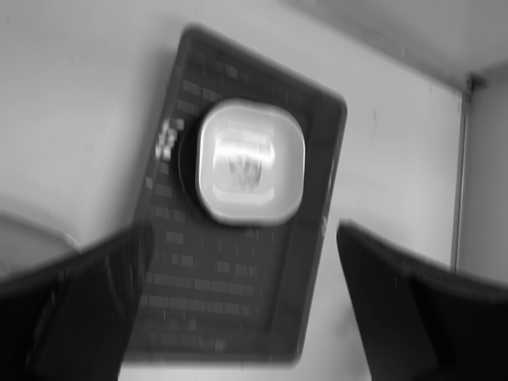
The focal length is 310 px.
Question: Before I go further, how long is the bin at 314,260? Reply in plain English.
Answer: The span of the bin at 314,260 along its longest direction is 36.8 centimetres.

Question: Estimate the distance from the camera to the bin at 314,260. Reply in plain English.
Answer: The distance from the camera to the bin at 314,260 is 41.8 centimetres.

